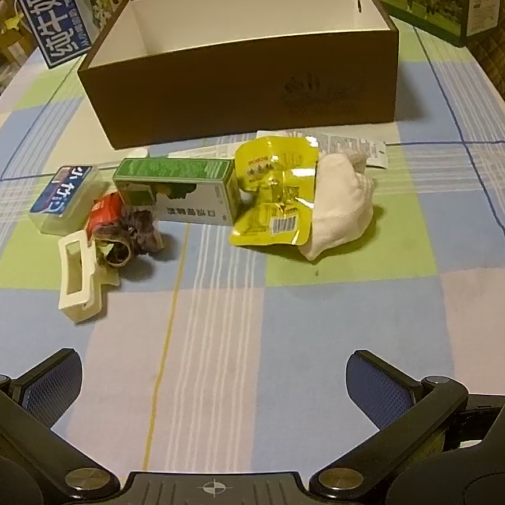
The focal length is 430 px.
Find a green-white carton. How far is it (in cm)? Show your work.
Position in the image: (180, 190)
Edges: (175, 221), (177, 157)
Size in the image = sqrt((177 - 175)**2 + (221 - 157)**2) = 64 px
Real size ~ 6.3 cm
Depth = focal length * real size / size in the image = 430 * 6.3 / 64 = 42.3 cm
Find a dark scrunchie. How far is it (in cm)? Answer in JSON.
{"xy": [134, 233], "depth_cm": 38.3}
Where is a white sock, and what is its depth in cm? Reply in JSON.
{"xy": [336, 207], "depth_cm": 34.6}
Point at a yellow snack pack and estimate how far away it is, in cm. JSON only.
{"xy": [273, 193], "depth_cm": 37.7}
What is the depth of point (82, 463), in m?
0.062
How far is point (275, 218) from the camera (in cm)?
37.6
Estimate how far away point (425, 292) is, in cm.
32.3
